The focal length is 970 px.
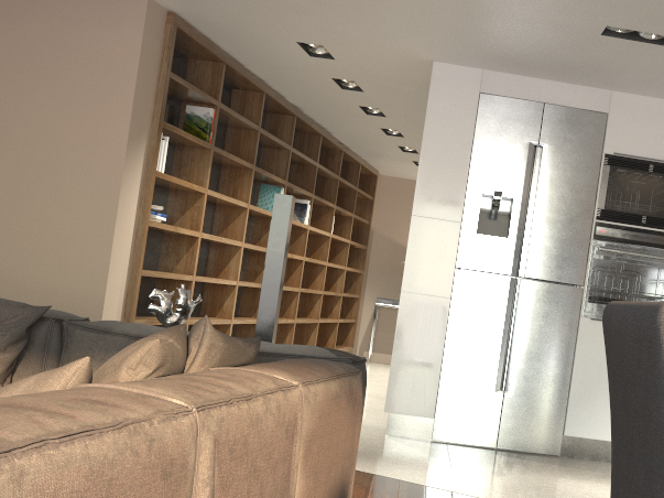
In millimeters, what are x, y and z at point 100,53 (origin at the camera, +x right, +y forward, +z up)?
(-1352, 6263, 1165)

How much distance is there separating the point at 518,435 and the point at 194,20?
342cm

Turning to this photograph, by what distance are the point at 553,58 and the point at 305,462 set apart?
392 centimetres

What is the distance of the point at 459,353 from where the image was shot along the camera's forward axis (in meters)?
6.38

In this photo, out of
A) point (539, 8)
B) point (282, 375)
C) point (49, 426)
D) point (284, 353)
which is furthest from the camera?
point (539, 8)

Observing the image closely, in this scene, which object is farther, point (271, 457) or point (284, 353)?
point (284, 353)

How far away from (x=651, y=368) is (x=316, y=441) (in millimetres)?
1774

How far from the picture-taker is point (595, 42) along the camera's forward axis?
5.37 m

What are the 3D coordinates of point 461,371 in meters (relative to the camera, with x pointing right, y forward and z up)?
(0.85, 6.37, -0.81)

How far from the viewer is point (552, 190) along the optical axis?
20.9 feet

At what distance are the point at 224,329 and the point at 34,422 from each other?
264 inches

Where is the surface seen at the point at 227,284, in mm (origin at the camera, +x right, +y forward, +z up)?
(-836, 8241, -300)

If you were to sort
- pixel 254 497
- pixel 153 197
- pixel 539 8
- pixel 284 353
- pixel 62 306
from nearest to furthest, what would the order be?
pixel 254 497
pixel 284 353
pixel 539 8
pixel 62 306
pixel 153 197

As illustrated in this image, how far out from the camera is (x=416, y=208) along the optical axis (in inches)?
254

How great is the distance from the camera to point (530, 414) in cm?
631

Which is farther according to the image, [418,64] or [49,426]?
[418,64]

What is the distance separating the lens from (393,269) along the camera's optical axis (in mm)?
13112

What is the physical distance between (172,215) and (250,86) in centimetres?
137

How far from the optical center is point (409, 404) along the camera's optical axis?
6.39m

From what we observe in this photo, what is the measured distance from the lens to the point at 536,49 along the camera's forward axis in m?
5.73

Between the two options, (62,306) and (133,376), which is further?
(62,306)

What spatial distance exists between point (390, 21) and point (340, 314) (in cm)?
731

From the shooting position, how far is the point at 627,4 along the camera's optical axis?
465 centimetres
